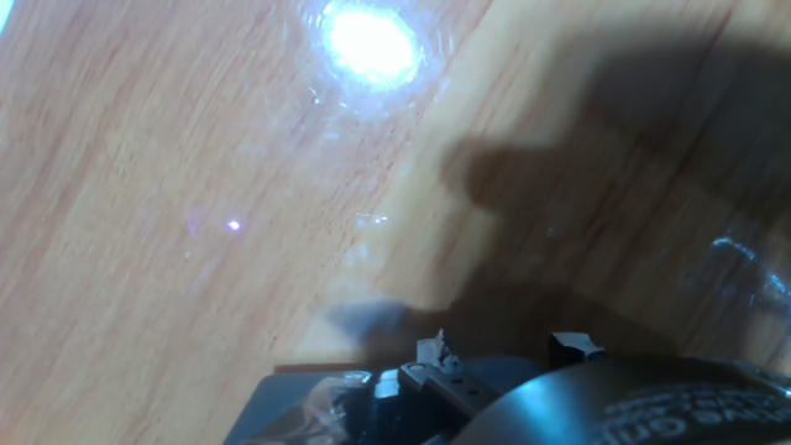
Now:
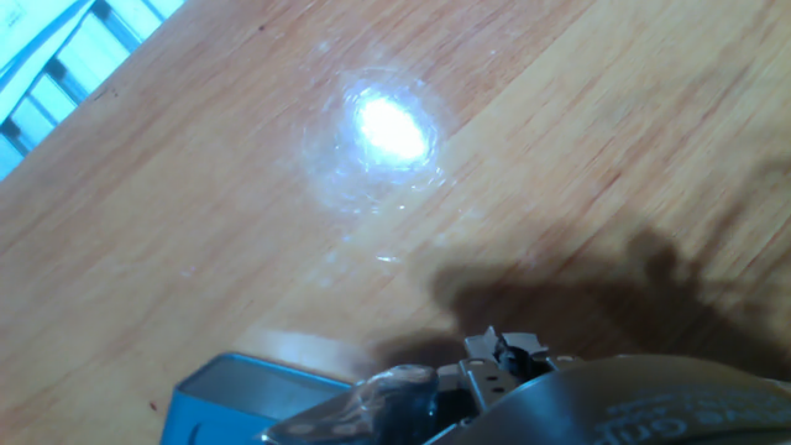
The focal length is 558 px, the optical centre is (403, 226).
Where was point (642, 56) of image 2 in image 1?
out of view
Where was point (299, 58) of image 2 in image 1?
out of view
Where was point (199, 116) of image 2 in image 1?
[116, 118]
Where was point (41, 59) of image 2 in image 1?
out of view
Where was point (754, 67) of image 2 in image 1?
out of view
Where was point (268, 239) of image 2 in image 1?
[268, 253]
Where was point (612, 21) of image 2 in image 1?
out of view
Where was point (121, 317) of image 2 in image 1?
[121, 404]
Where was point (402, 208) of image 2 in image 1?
[432, 157]
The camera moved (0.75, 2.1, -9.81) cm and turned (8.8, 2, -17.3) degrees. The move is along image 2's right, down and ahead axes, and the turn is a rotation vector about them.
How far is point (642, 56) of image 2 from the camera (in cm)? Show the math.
In image 1: out of view, so can't triangulate
Estimated depth ≈ 32.9 cm
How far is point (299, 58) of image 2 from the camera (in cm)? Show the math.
In image 1: out of view, so can't triangulate
Estimated depth ≈ 33.1 cm
